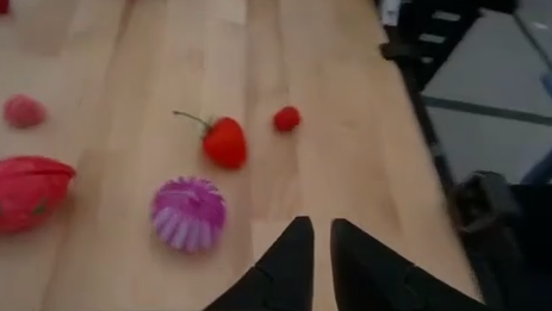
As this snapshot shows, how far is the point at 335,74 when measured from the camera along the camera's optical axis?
49.1 centimetres

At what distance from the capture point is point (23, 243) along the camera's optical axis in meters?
0.27

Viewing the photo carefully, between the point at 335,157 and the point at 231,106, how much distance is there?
0.383 ft

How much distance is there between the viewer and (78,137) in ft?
1.09

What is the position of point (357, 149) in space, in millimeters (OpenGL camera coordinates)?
(84, 6, -400)

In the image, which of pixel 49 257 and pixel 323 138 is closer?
pixel 49 257

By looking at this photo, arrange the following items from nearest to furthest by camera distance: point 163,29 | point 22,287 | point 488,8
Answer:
point 22,287
point 163,29
point 488,8

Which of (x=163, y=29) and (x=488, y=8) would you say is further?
(x=488, y=8)

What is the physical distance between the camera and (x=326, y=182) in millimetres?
364

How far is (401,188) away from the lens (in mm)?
383

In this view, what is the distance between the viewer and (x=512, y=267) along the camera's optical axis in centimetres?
34.3

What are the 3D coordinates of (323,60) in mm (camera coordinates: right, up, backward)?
(62, 123, -503)

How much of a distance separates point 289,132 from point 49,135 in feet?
0.70

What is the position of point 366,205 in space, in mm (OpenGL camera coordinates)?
(85, -47, -360)

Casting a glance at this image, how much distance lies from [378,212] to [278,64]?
0.21 metres

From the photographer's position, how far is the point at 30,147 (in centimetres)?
31.7

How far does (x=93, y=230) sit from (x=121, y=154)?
7.3 centimetres

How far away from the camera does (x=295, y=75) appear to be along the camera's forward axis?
45.5cm

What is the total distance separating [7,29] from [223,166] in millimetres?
263

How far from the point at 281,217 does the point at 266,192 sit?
2.7 cm

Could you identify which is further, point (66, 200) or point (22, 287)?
point (66, 200)

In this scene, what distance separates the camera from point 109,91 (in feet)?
1.22

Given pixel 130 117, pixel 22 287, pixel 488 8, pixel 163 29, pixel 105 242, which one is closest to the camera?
pixel 22 287
